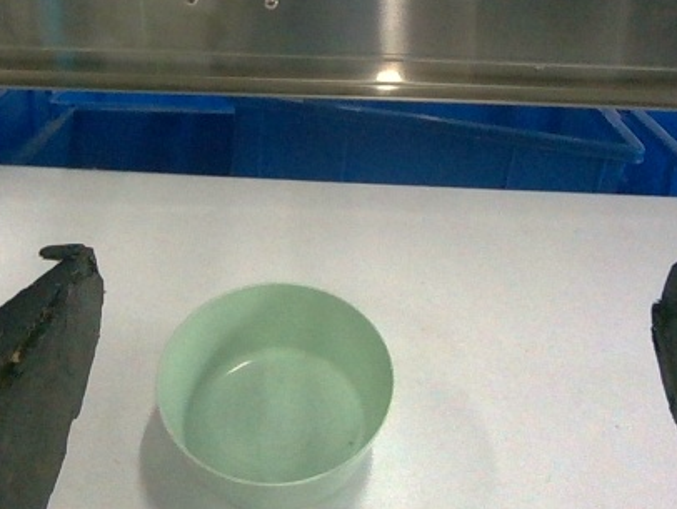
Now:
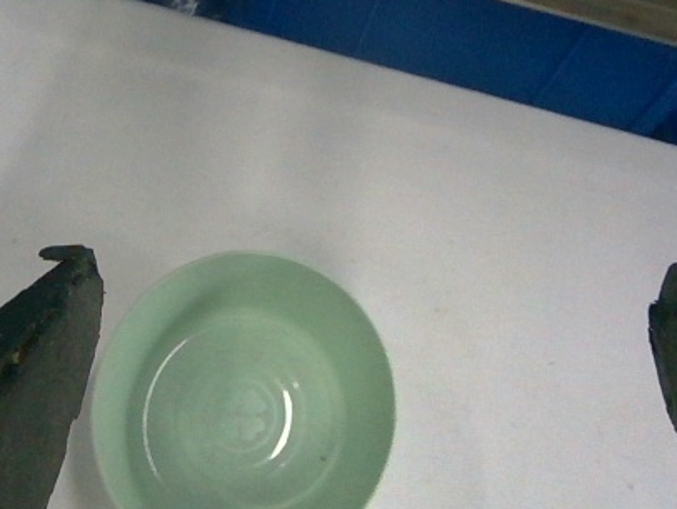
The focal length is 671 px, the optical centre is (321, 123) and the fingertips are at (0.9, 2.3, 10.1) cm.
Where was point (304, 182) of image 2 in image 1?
[304, 262]
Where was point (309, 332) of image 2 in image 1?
[322, 356]
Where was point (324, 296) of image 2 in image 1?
[331, 315]
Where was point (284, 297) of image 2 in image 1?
[296, 326]
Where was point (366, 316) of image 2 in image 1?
[368, 320]
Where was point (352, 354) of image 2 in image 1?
[358, 352]
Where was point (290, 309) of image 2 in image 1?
[304, 336]
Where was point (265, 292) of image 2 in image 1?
[282, 328]
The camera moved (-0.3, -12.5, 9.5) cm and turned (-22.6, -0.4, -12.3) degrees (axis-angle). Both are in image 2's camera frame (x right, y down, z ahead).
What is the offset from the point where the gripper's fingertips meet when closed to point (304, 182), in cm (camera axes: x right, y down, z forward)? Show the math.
Same point in image 1: (304, 262)
Lens distortion: small
Without the rotation = (304, 262) rotated by (22.6, 0.4, 12.3) degrees = (308, -10)
Disparity in y = -10 − 182 = -192 px
Pixels from centre = -10 − 123 = -133 px
Depth = (focal length × move down − pixels from centre × move ahead) ÷ disparity = (671 × (-12.5) − (-133) × 9.5) ÷ (-192) = (-8387.5 − (-1263.5)) ÷ (-192) = -7124 ÷ (-192) = 37.1 cm
Right of the camera = (x − centre x) × depth ÷ focal length = (304 − 321) × 37.1 ÷ 671 = -0.9 cm
Down from the camera = (y − centre y) × depth ÷ focal length = (182 − 123) × 37.1 ÷ 671 = 3.3 cm
From the fingertips = (right, down, depth) − fingertips = (-0.9, 3.3, 37.1) − (0.9, 2.3, 10.1) = (-1.8, 1.0, 27.0) cm
Between the fingers? no
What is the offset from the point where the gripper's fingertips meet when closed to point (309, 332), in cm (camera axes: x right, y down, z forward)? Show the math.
Same point in image 1: (322, 356)
Lens distortion: small
Without the rotation = (322, 356) rotated by (22.6, 0.4, 12.3) degrees = (307, 80)
Disparity in y = 80 − 332 = -252 px
Pixels from centre = 80 − 123 = -43 px
Depth = (focal length × move down − pixels from centre × move ahead) ÷ disparity = (671 × (-12.5) − (-43) × 9.5) ÷ (-252) = (-8387.5 − (-408.5)) ÷ (-252) = -7979 ÷ (-252) = 31.7 cm
Right of the camera = (x − centre x) × depth ÷ focal length = (309 − 321) × 31.7 ÷ 671 = -0.6 cm
Down from the camera = (y − centre y) × depth ÷ focal length = (332 − 123) × 31.7 ÷ 671 = 9.9 cm
From the fingertips = (right, down, depth) − fingertips = (-0.6, 9.9, 31.7) − (0.9, 2.3, 10.1) = (-1.5, 7.6, 21.6) cm
Between the fingers? no
